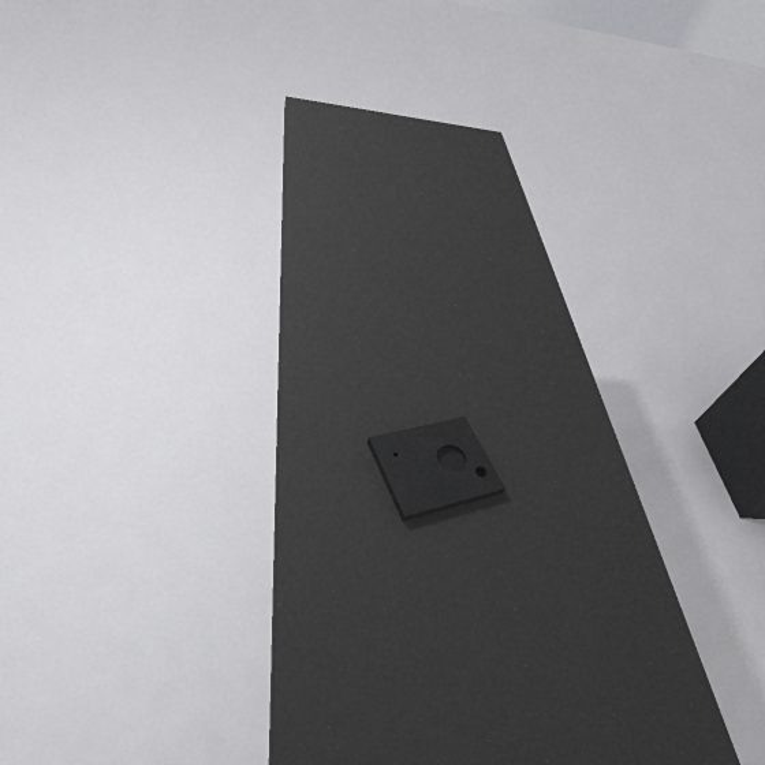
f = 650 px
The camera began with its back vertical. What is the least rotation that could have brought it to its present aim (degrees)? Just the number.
48
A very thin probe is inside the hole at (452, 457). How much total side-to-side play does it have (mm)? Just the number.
44
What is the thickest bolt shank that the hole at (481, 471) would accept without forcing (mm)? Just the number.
18
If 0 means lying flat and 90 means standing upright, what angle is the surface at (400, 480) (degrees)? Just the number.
0
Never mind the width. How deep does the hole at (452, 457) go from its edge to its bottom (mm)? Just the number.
8
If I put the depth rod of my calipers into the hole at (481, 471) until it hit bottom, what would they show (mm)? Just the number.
12
